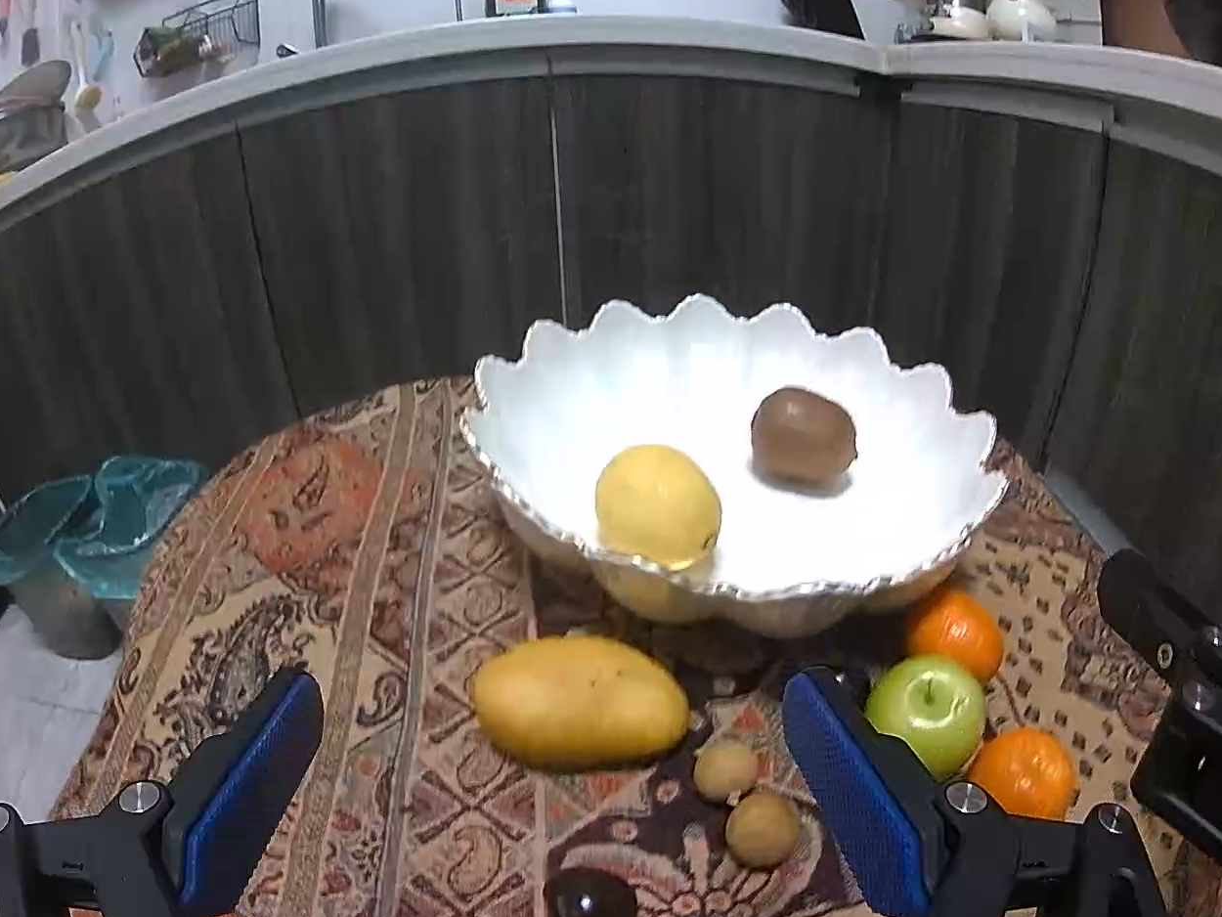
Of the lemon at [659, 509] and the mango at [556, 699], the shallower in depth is the mango.
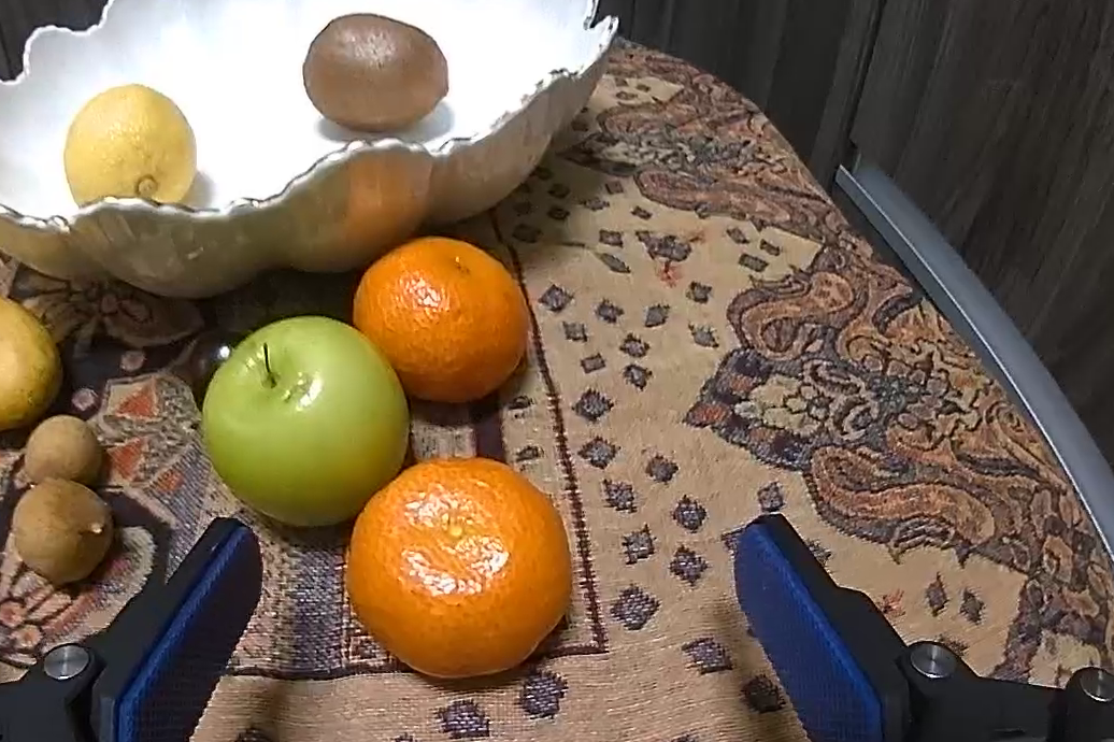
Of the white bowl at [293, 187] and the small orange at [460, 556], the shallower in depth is the small orange.
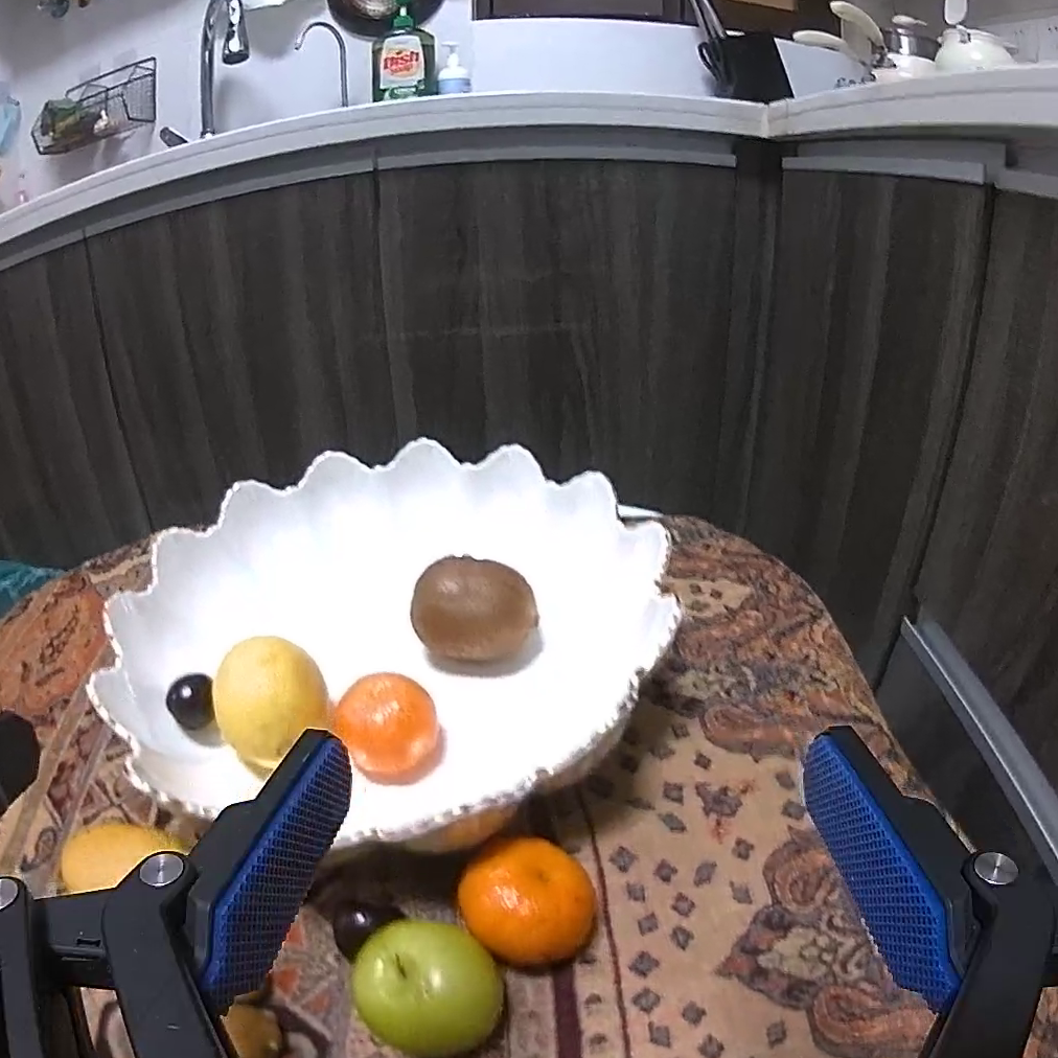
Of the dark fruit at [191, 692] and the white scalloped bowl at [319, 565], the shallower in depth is the dark fruit.
